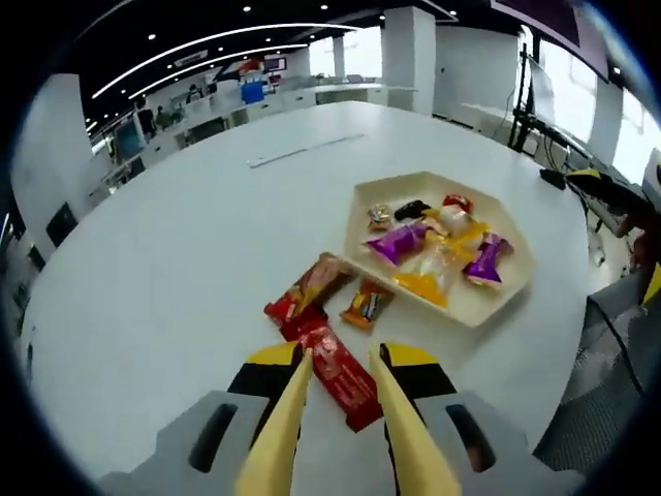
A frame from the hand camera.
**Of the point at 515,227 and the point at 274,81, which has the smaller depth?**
The point at 515,227.

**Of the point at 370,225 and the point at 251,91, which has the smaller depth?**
The point at 370,225.

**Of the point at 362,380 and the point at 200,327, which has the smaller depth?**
The point at 362,380.

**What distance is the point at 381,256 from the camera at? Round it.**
Roughly 19 cm.

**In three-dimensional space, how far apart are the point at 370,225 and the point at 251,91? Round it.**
Roughly 243 cm.

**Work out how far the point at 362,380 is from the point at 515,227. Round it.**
Roughly 23 cm.

